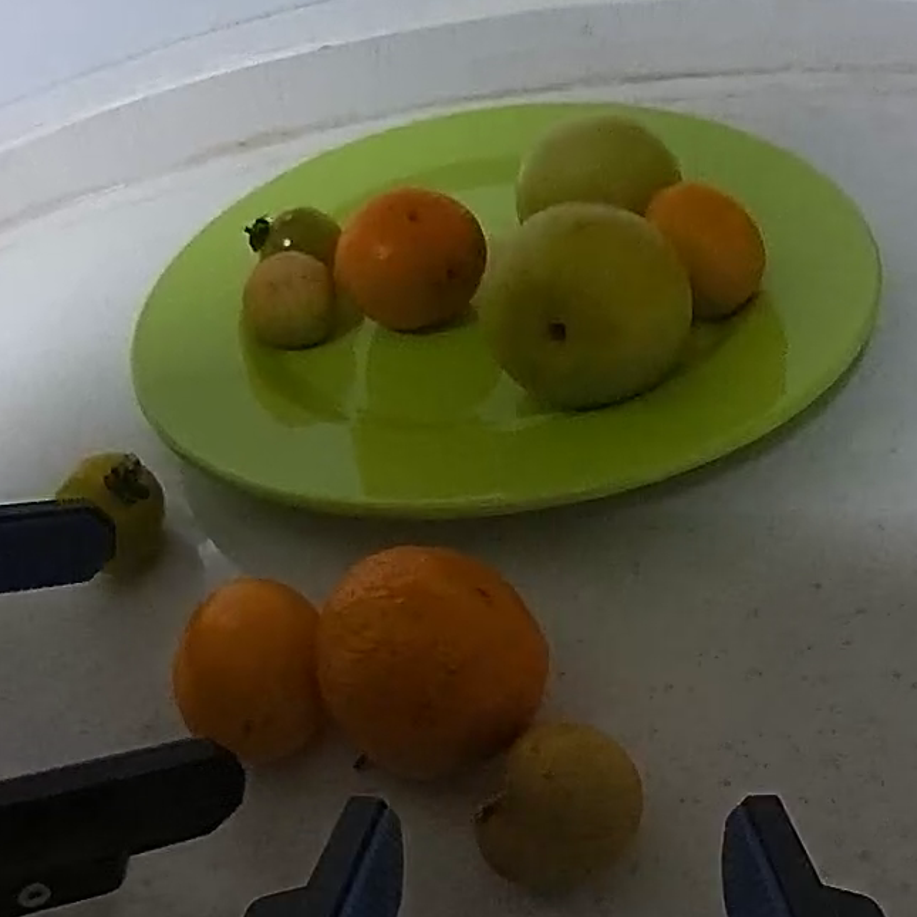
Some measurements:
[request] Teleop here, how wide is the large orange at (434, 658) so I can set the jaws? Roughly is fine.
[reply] 4 centimetres
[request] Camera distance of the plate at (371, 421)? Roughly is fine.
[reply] 21 centimetres
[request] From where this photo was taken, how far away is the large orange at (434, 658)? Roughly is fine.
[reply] 14 centimetres
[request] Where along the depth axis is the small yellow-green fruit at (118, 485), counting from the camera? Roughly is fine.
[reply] 18 centimetres
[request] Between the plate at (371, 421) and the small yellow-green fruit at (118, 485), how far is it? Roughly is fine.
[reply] 7 centimetres
